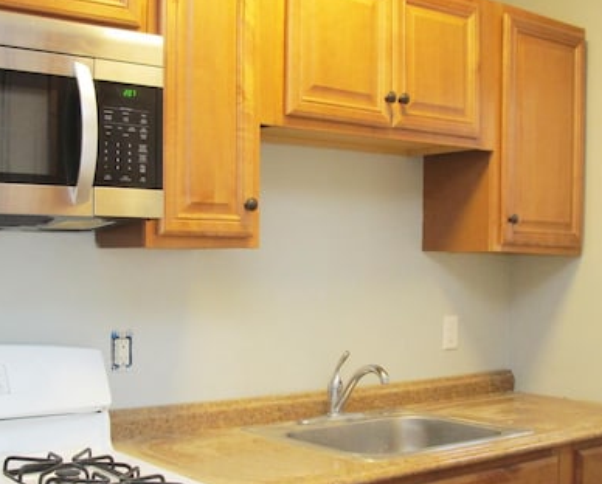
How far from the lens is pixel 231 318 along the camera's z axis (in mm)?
2595

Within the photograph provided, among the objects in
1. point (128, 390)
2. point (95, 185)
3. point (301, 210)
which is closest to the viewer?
point (95, 185)

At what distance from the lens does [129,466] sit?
6.30 feet

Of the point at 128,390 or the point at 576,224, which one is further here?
the point at 576,224

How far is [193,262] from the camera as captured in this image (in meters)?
2.51

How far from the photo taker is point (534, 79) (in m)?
2.99

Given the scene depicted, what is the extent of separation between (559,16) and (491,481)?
69.1 inches

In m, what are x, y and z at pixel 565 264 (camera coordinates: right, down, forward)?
(0.94, 0.08, 3.23)

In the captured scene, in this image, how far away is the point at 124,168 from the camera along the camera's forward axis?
6.45 feet

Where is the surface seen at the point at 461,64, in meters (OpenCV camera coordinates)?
(0.48, -0.53, 2.75)

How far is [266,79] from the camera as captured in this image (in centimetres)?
229

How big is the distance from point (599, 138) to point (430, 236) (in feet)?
2.21

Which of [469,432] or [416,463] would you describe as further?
[469,432]

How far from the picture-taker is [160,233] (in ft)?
6.79

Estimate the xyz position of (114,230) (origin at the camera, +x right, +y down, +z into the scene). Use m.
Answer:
(-0.46, -0.03, 2.21)

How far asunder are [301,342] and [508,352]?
1017 millimetres

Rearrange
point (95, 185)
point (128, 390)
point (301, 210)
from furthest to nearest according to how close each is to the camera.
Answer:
point (301, 210) > point (128, 390) > point (95, 185)

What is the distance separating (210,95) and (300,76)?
0.98 ft

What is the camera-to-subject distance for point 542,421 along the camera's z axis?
2742mm

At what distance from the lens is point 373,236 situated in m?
2.98

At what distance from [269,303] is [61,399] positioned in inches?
31.2

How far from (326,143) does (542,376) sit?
125 cm

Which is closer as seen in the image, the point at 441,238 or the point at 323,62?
the point at 323,62
